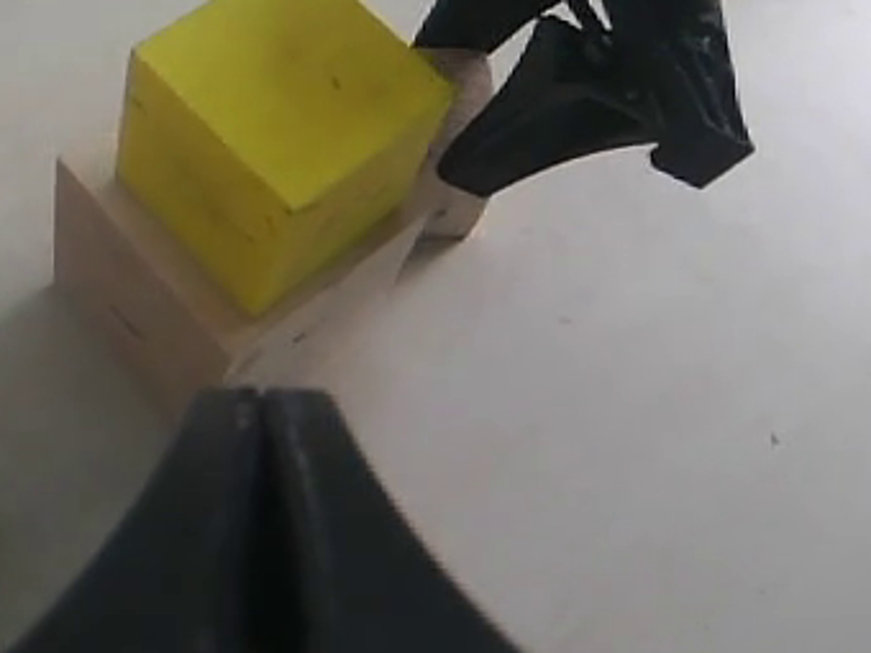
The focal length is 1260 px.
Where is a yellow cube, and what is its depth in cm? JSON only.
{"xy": [283, 113], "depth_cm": 30.8}
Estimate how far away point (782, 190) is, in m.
0.495
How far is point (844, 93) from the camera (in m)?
0.527
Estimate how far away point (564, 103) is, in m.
0.330
